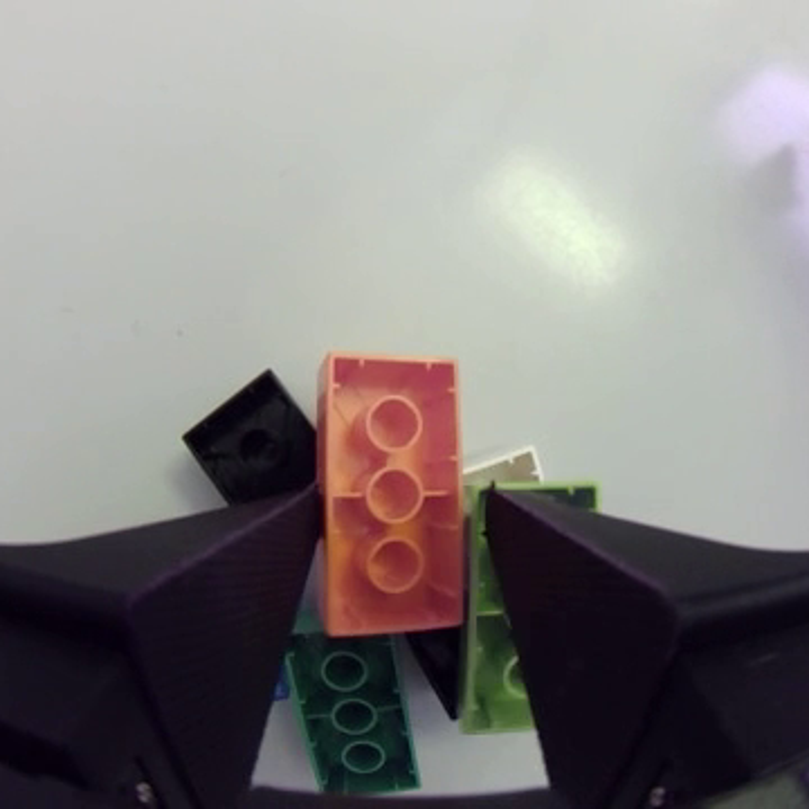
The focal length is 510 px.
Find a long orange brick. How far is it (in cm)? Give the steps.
Position in the image: (389, 517)
Edge pixels: (323, 496), (462, 491)
Apparent span = √((462 - 323)² + (496 - 491)²) = 139 px
Actual span ≈ 3.7 cm
Depth = focal length · actual span / apparent span = 510 · 3.7 / 139 = 13.6 cm
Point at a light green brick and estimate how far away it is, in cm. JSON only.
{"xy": [506, 655], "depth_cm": 11.3}
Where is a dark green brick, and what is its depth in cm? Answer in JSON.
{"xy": [358, 708], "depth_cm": 12.6}
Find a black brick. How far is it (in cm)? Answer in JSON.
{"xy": [248, 434], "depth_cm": 13.2}
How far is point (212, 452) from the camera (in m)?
0.130
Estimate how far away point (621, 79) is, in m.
0.187
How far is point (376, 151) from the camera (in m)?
0.170
